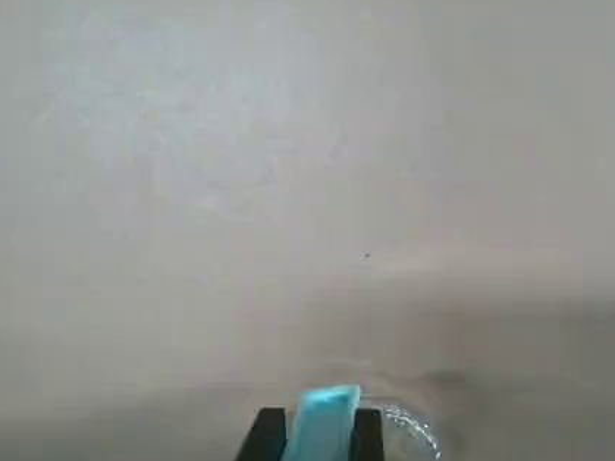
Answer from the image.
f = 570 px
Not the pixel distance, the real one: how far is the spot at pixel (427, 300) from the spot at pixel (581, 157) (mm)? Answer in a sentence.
As the crow flies, the spot at pixel (427, 300) to the spot at pixel (581, 157) is 92 millimeters.
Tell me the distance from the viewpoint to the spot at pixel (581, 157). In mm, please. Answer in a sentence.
The camera is separated from the spot at pixel (581, 157) by 243 millimeters.
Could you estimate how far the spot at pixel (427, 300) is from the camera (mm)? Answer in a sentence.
As far as I can tell, the spot at pixel (427, 300) is 254 millimeters from the camera.
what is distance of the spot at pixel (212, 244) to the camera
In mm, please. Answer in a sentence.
The spot at pixel (212, 244) lies at roughly 268 millimeters from the camera.
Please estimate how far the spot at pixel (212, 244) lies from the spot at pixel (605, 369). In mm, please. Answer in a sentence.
The Euclidean distance from the spot at pixel (212, 244) to the spot at pixel (605, 369) measures 188 millimeters.
